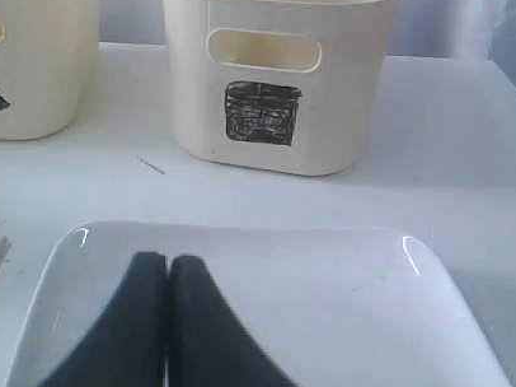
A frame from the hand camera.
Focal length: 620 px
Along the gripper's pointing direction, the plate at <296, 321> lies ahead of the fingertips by 209 mm.
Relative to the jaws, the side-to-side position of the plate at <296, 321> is 80 mm to the right.
